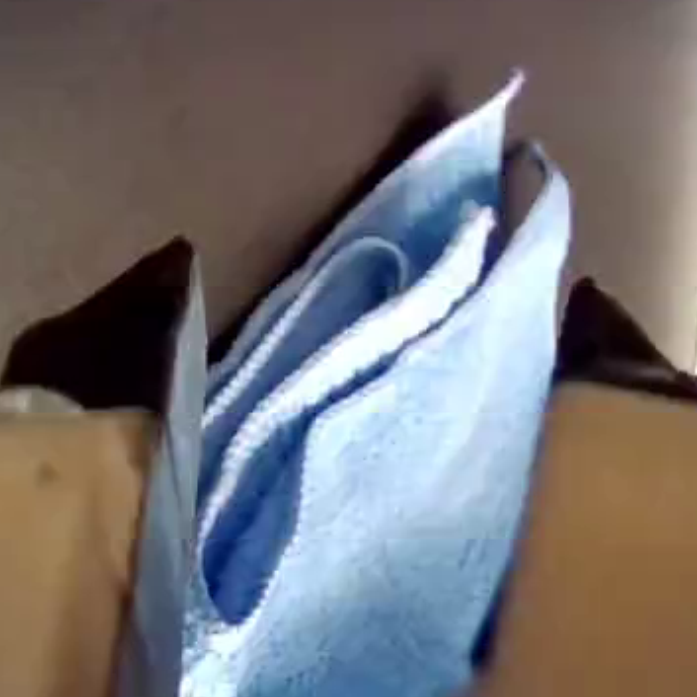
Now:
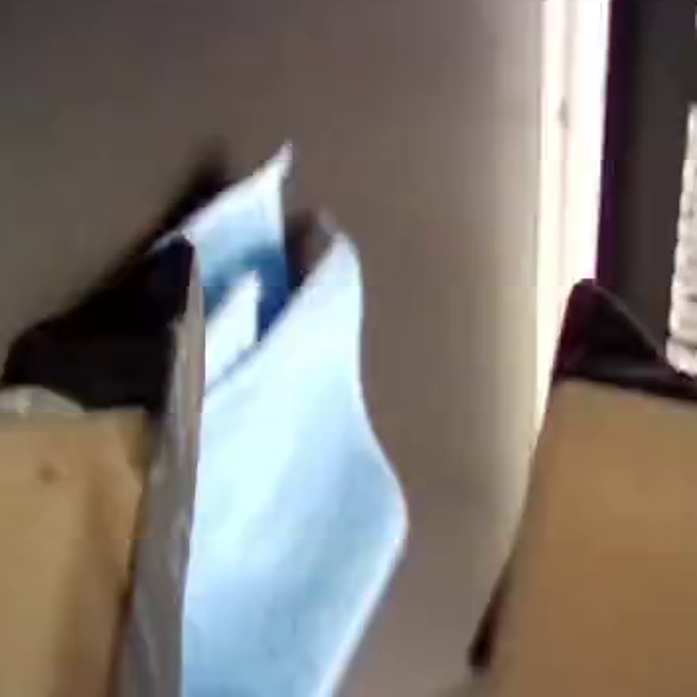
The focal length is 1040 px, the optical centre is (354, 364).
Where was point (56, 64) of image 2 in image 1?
out of view
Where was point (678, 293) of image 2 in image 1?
out of view
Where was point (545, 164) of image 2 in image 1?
out of view
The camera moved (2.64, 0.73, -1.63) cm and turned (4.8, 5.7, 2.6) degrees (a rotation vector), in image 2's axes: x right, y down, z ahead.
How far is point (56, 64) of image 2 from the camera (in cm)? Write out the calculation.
Match in image 1: out of view, so can't triangulate
Estimated depth ≈ 19.5 cm
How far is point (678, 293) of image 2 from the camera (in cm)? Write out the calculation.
Match in image 1: out of view, so can't triangulate
Estimated depth ≈ 63.0 cm
